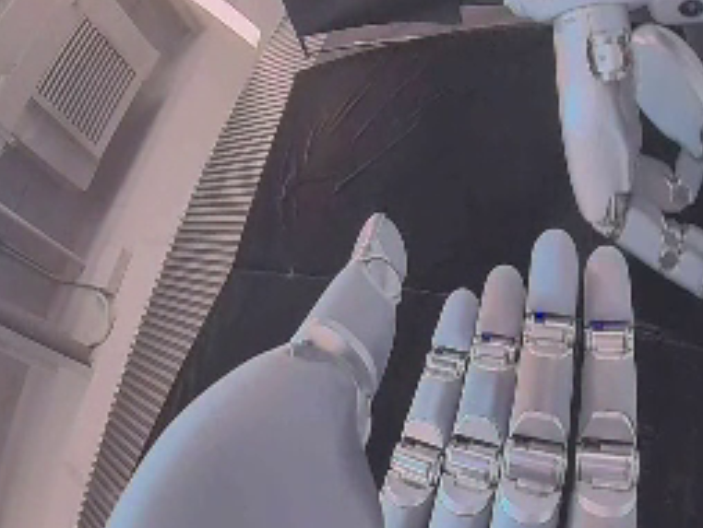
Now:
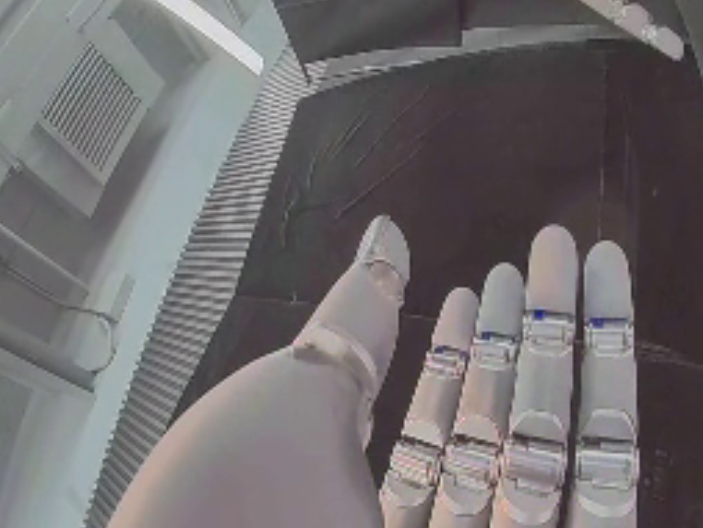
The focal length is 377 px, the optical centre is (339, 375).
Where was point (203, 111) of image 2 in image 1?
[199, 84]
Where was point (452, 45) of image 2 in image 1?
[451, 22]
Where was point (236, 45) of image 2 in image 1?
[233, 17]
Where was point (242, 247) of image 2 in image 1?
[239, 220]
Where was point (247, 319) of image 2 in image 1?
[245, 291]
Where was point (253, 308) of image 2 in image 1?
[250, 281]
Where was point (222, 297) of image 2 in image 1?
[219, 269]
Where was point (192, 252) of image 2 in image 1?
[189, 226]
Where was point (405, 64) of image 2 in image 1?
[403, 39]
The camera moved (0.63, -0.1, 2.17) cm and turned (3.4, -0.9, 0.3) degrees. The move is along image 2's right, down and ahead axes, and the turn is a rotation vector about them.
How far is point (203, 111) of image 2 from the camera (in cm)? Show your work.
Same point in image 1: (199, 84)
Lens distortion: too large to triangulate
Depth ≈ 200.6 cm
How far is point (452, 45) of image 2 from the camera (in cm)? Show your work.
Same point in image 1: (451, 22)
Lens distortion: too large to triangulate
Depth ≈ 106.5 cm
